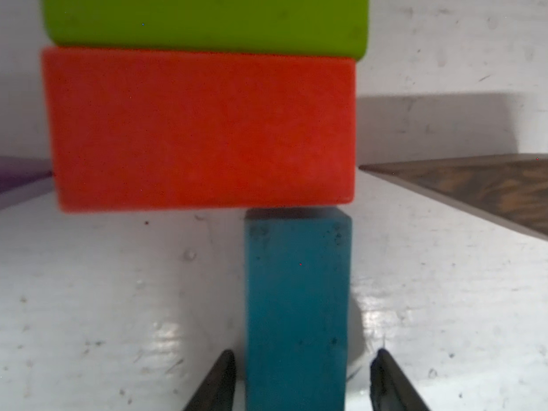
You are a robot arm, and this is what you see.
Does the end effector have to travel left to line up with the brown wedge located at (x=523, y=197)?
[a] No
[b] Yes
a
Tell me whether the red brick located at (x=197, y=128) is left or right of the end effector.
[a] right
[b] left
b
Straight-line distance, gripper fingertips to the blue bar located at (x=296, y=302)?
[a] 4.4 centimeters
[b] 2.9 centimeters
b
